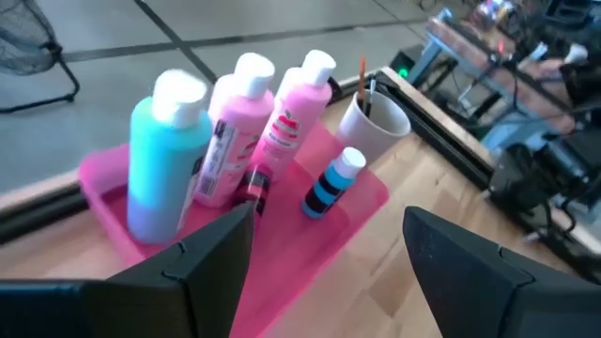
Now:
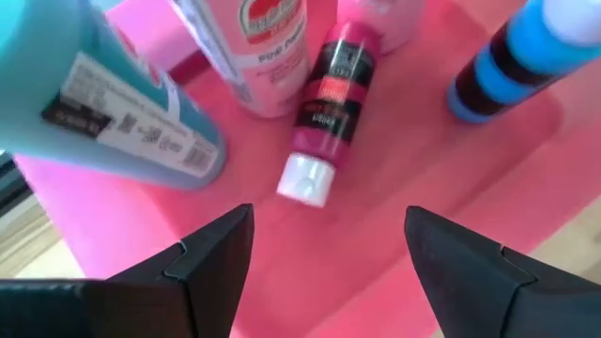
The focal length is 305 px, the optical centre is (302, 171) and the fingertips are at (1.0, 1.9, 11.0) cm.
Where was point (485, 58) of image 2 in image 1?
[317, 185]
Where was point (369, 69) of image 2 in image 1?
[268, 186]
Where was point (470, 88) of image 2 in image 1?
[312, 198]
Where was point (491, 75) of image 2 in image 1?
[321, 191]
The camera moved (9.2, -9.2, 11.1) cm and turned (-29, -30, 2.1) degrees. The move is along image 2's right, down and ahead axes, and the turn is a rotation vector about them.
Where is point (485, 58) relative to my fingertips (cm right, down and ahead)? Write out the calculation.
In image 1: (317, 185)
Lens distortion: small
Corrected for the turn = (317, 185) rotated by (29, 30, -2.1) degrees = (515, -4)
Shift in y = -4 - 58 = -62 px
Pixels from centre = -4 - 171 = -175 px
Depth = (focal length * move down - pixels from centre * move ahead) / shift = (305 * (-9.2) - (-175) * 11.1) / (-62) = (-2806 - (-1942.5)) / (-62) = -863.5 / (-62) = 13.9 cm
Right of the camera = (x - centre x) * depth / focal length = (485 - 302) * 13.9 / 305 = 8.3 cm
Down from the camera = (y - centre y) * depth / focal length = (58 - 171) * 13.9 / 305 = -5.1 cm
From the fingertips = (right, down, depth) - fingertips = (8.3, -5.1, 13.9) - (1.0, 1.9, 11.0) = (7.3, -7.0, 2.9) cm
Between the fingers? no
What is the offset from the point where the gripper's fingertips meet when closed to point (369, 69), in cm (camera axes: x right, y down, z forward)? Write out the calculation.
In image 1: (268, 186)
Lens distortion: small
Corrected for the turn = (268, 186) rotated by (29, 30, -2.1) degrees = (443, 8)
Shift in x = 443 - 369 = 74 px
Pixels from centre = 443 - 302 = 141 px
Depth = (focal length * move right - pixels from centre * move ahead) / shift = (305 * 9.2 - 141 * 11.1) / 74 = (2806 - 1565.1) / 74 = 1240.9 / 74 = 16.8 cm
Right of the camera = (x - centre x) * depth / focal length = (369 - 302) * 16.8 / 305 = 3.7 cm
Down from the camera = (y - centre y) * depth / focal length = (69 - 171) * 16.8 / 305 = -5.6 cm
From the fingertips = (right, down, depth) - fingertips = (3.7, -5.6, 16.8) - (1.0, 1.9, 11.0) = (2.7, -7.5, 5.8) cm
Between the fingers? no
